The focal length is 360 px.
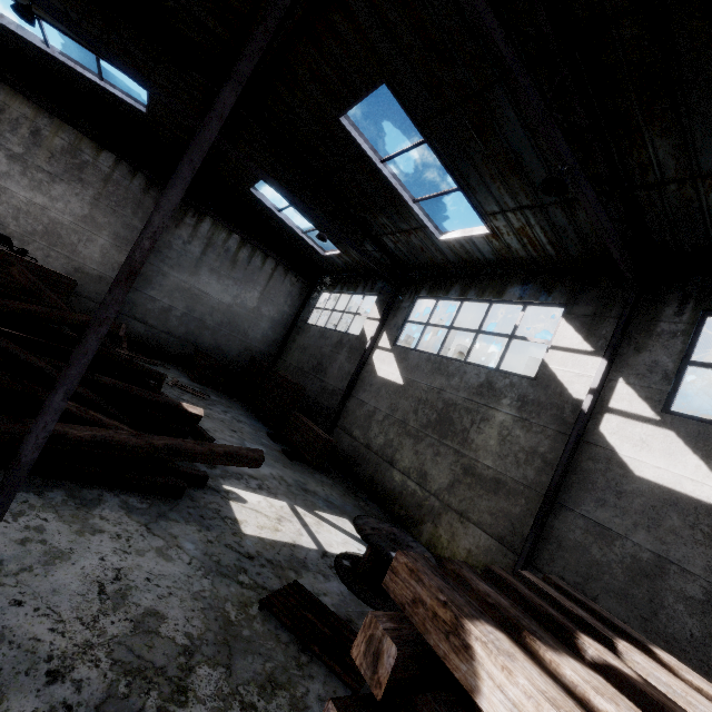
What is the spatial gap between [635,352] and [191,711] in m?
8.62

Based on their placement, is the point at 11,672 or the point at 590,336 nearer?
the point at 11,672

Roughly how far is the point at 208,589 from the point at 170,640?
830 millimetres

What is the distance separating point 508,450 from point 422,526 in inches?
117

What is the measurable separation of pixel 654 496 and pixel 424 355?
22.0 feet

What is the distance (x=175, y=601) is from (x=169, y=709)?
110 centimetres

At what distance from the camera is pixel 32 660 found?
2.57m

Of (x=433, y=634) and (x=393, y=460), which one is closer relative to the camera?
(x=433, y=634)

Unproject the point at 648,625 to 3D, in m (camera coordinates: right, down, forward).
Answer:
(4.49, 4.14, 5.47)

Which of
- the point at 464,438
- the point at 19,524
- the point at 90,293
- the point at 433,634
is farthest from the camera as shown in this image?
the point at 90,293

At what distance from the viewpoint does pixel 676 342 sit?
22.0 feet

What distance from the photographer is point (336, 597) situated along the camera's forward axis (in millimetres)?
5051

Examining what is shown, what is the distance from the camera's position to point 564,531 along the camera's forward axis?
6.77 m

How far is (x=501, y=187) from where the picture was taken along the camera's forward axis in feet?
26.0

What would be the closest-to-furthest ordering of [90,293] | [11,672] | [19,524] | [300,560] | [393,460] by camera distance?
[11,672] → [19,524] → [300,560] → [393,460] → [90,293]

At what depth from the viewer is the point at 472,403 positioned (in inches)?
374

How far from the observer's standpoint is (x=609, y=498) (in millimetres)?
6473

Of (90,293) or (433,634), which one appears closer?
(433,634)

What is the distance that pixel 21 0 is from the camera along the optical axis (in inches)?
376

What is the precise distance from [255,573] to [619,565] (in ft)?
19.5

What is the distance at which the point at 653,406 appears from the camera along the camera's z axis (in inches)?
258

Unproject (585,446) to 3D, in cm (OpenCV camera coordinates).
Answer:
(458, 181, 710)

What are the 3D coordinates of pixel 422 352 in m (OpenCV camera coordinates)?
(2.20, -0.13, 11.85)
